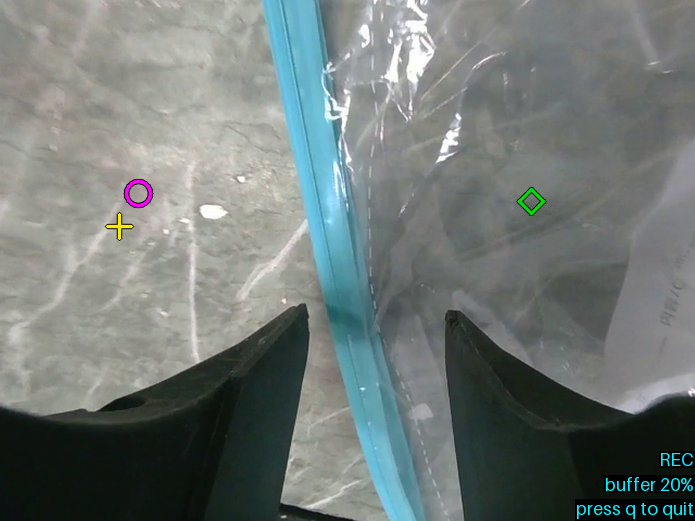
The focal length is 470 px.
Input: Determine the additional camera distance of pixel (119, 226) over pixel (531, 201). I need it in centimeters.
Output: 2.4
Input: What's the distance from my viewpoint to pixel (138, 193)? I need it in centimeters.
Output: 15.5
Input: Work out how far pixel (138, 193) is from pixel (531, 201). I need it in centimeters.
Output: 12.3
